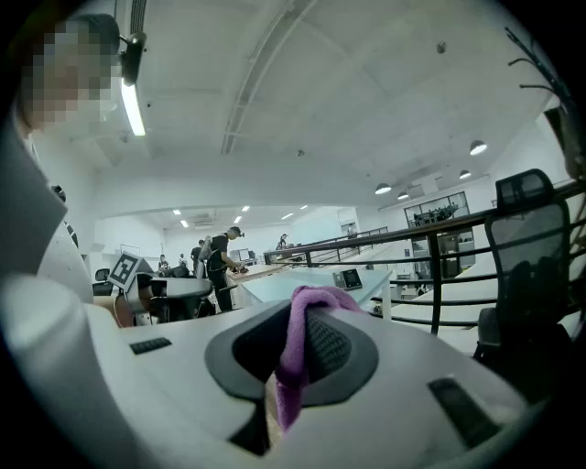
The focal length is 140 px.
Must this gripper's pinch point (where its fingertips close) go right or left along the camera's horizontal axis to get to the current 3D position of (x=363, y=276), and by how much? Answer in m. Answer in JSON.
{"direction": "right", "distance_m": 0.511}

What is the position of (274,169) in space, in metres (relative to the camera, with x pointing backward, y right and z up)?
(-3.307, -0.481, 1.584)

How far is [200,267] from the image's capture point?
1.82 meters

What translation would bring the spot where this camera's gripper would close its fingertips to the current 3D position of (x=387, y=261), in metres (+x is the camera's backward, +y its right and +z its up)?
(-0.890, 0.784, -0.194)

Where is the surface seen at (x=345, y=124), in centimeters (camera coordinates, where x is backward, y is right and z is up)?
(-251.1, 116.4, 238.9)

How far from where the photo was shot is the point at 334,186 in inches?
167.54

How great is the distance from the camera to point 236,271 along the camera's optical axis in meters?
2.24

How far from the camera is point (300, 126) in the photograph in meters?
2.59

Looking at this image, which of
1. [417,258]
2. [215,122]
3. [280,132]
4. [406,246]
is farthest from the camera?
[406,246]

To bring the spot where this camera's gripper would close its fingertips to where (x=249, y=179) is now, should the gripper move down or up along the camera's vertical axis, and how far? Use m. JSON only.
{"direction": "up", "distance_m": 1.248}

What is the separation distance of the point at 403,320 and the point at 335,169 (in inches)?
171.38

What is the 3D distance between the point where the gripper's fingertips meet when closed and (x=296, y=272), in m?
1.48

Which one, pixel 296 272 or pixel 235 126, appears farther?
pixel 235 126

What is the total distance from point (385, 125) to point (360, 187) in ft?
8.53

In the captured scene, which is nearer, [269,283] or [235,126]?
[269,283]

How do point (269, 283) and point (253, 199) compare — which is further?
point (253, 199)

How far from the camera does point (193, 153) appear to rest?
2377 millimetres

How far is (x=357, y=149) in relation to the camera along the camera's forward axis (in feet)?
10.85

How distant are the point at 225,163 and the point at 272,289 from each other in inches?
116.08

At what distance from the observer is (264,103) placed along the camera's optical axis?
191.3 centimetres

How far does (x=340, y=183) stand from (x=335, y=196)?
1.759ft

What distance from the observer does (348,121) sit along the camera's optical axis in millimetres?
2432

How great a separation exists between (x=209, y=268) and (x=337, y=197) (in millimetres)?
4019

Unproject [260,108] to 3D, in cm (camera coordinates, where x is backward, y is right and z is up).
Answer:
(-199.7, -59.8, 224.7)

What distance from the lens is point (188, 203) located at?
2.37 meters

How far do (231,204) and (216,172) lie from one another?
78.8cm

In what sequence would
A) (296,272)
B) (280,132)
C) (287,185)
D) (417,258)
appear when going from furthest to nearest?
(287,185), (280,132), (296,272), (417,258)
